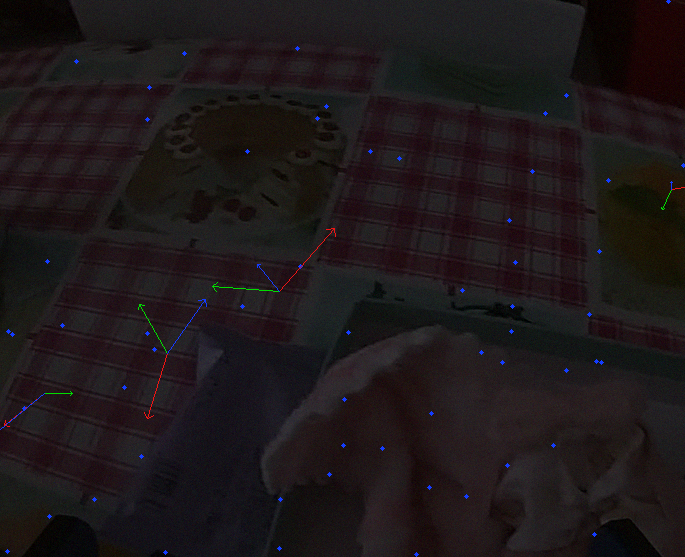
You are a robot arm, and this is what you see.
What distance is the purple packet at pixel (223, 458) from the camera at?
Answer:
Around 195 mm.
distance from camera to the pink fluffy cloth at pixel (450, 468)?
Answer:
It's roughly 165 mm from the lens.
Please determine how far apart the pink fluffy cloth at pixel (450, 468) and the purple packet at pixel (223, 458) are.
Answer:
About 80 mm, straight-line.
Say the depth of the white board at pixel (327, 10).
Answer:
I'd say 390 mm.
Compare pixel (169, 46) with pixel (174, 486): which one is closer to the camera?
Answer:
Pixel (174, 486), it seems.
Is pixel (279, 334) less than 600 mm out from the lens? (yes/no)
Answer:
yes
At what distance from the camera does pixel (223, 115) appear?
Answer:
330 mm or so.
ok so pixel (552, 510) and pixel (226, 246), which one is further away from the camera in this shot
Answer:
Pixel (226, 246) is the farther one.
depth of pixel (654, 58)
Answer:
Pixel (654, 58) sits about 373 mm away.
